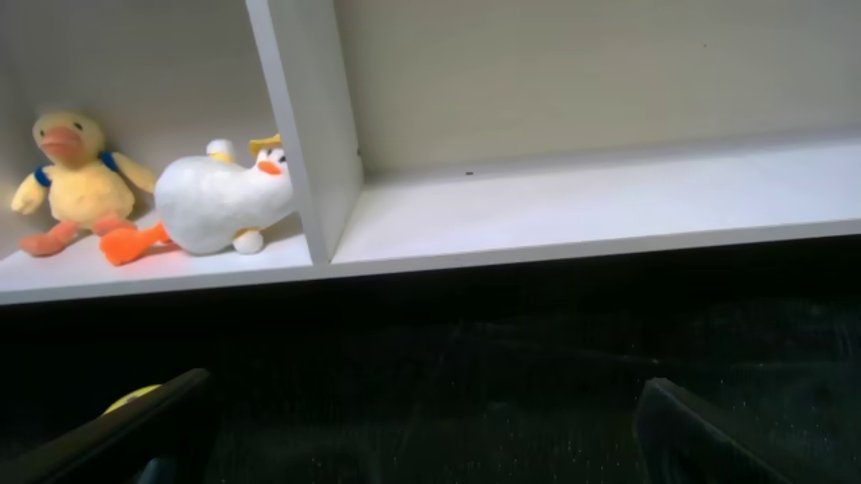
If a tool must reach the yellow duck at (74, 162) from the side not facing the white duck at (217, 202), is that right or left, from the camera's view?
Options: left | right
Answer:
left
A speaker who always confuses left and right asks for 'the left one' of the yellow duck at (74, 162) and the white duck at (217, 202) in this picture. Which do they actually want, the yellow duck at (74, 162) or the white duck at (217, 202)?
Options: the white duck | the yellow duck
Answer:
the white duck
